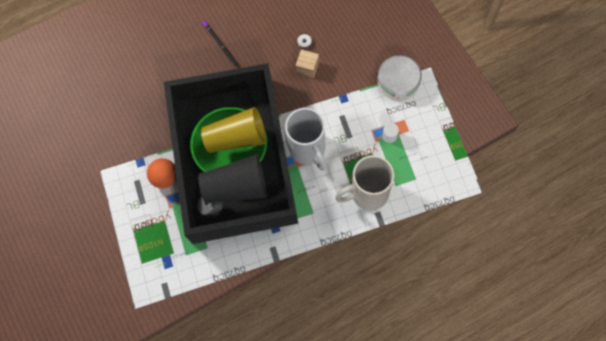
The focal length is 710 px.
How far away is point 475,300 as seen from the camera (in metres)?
2.07

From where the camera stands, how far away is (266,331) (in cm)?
207.2

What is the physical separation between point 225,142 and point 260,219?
154 millimetres

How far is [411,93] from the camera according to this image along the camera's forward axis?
54.53 inches

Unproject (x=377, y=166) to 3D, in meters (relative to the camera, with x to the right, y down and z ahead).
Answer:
(0.137, -0.006, 1.302)

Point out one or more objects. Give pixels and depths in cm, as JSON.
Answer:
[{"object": "mug", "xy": [371, 181], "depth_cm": 135.4}, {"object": "cup", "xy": [235, 132], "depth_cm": 128.4}, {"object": "cylinder", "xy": [390, 133], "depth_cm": 135.0}, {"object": "can", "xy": [399, 77], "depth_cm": 138.2}]

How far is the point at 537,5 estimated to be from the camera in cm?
235.4

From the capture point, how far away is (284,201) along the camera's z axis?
1.35 meters

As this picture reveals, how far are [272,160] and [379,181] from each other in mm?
208

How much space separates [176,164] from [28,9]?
1.41 metres

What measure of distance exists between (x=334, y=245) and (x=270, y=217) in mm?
896

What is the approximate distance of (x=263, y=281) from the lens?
211.6cm

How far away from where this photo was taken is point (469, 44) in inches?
91.36

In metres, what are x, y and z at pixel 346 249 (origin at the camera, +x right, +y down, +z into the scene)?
(0.130, 0.237, 2.134)

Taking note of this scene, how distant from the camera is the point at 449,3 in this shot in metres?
2.37
